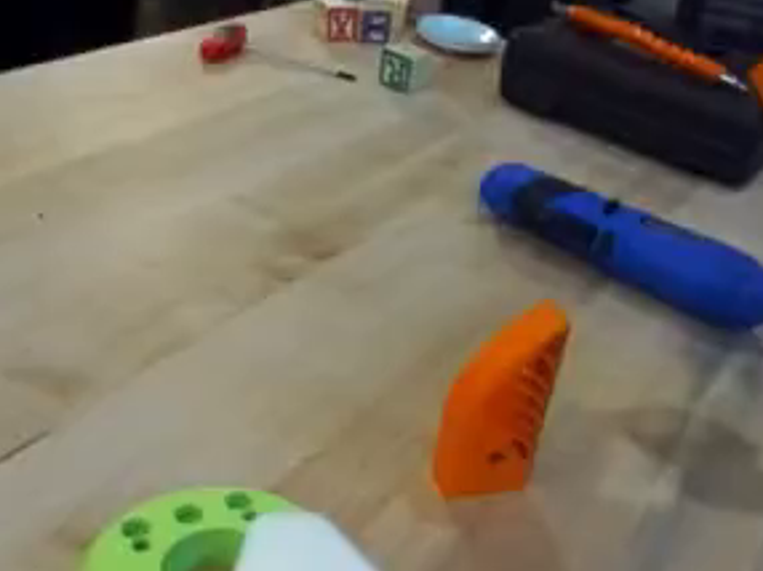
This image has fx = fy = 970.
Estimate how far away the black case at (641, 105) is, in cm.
74.1
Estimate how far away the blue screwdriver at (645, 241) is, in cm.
57.9
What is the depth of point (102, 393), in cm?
43.1
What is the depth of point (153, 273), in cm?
51.8
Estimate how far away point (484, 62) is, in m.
0.919
